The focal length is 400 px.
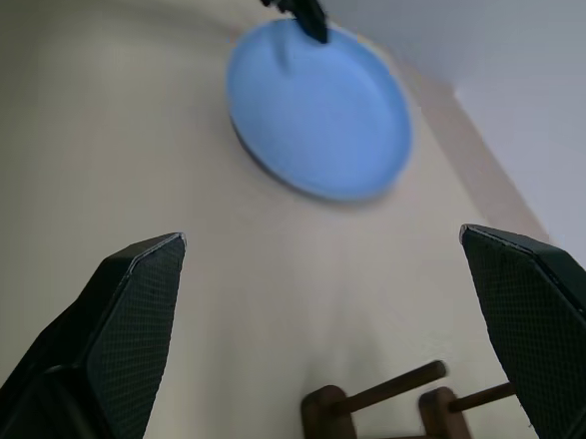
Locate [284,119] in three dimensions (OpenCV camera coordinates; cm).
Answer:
(-0.8, -9.2, 36.1)

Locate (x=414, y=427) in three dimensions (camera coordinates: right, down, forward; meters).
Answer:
(0.082, 0.141, 0.265)

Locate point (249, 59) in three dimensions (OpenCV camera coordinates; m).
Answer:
(-0.039, -0.144, 0.352)

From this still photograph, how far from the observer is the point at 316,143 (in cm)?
37.1

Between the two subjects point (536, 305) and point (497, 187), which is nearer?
point (536, 305)

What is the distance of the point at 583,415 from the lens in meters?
0.061

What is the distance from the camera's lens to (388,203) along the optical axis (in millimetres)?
406

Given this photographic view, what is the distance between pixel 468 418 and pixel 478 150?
48.2 centimetres

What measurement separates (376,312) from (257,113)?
7.66 inches

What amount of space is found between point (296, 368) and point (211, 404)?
6.0 cm

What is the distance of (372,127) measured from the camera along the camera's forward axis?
41.5 centimetres

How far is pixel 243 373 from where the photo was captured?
0.729 ft

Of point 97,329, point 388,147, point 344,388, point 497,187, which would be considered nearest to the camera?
point 97,329

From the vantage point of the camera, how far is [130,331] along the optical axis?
6.9 cm

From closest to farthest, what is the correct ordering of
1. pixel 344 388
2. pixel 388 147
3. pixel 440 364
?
1. pixel 440 364
2. pixel 344 388
3. pixel 388 147

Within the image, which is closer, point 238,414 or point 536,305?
point 536,305

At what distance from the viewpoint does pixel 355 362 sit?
26.6 centimetres

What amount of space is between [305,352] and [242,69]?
244mm

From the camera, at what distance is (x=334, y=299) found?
0.949ft

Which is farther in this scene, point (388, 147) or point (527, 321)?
point (388, 147)

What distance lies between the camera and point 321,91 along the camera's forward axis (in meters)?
0.398

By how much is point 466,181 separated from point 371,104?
8.37 inches
